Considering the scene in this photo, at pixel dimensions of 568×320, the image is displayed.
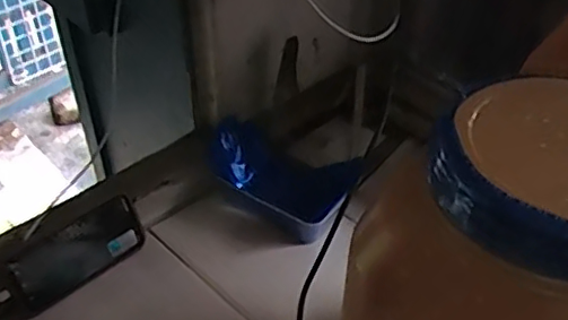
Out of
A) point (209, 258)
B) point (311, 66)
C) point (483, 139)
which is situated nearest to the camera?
point (483, 139)

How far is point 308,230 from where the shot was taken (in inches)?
29.88

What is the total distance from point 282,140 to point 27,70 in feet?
5.157

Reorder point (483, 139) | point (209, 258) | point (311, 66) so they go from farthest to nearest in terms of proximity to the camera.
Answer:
1. point (311, 66)
2. point (209, 258)
3. point (483, 139)

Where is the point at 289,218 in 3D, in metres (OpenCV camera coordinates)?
(0.007, 0.072, 0.767)

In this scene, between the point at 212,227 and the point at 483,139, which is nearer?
the point at 483,139

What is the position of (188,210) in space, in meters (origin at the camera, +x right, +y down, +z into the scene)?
(-0.121, 0.065, 0.797)

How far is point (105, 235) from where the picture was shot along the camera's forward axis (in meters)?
0.718

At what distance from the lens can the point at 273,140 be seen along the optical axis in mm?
892

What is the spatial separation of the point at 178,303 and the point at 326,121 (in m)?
0.373

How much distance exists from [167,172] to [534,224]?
1.928 ft

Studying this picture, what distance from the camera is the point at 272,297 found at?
0.705m

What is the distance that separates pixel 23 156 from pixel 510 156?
6.528 ft

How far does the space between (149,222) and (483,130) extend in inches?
22.28

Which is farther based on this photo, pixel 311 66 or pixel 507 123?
pixel 311 66

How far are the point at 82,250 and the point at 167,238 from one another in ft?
0.363

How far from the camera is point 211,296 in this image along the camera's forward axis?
0.716m

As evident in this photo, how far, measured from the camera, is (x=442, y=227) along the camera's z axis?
287 millimetres

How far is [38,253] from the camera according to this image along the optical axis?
67.0cm

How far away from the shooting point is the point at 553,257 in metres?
0.255

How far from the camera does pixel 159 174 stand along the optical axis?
78.5 centimetres

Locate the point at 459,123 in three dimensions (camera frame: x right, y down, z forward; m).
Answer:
(0.079, -0.016, 0.291)
